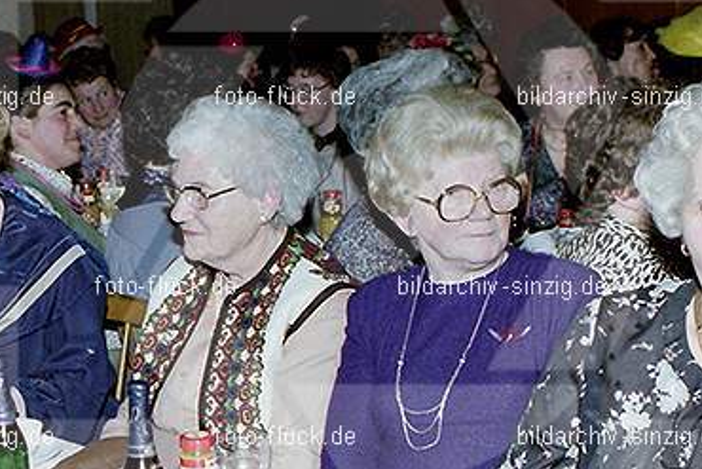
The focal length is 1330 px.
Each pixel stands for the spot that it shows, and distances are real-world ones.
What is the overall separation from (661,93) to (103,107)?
366 centimetres

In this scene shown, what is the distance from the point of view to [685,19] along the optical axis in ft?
21.9

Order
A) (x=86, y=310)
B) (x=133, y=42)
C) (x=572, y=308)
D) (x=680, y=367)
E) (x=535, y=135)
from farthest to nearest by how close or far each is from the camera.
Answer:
1. (x=133, y=42)
2. (x=535, y=135)
3. (x=86, y=310)
4. (x=572, y=308)
5. (x=680, y=367)

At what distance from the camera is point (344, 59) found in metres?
6.10

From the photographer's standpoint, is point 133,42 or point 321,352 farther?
point 133,42

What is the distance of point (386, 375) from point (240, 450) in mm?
697

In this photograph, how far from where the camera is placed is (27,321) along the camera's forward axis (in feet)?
10.3

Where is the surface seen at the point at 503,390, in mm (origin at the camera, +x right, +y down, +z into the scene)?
(290, 295, 2518)

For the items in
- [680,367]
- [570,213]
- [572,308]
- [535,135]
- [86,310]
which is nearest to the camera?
[680,367]

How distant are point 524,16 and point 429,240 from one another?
5.43 meters

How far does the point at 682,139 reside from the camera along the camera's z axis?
2019 mm

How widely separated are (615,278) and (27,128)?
2657 mm

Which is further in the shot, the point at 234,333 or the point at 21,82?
the point at 21,82

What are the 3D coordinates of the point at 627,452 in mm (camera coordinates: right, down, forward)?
(418, 330, 1999)

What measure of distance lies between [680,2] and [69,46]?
3270 millimetres

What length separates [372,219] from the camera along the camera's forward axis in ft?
12.1

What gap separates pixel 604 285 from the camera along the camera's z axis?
2.68 metres

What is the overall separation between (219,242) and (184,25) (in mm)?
6741

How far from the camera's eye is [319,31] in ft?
28.5

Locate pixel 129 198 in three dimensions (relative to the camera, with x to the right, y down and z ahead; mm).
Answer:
(-643, -104, 3909)

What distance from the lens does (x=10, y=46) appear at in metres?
7.11

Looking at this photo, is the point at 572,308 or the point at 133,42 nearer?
the point at 572,308

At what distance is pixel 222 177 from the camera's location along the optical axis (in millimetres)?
2807
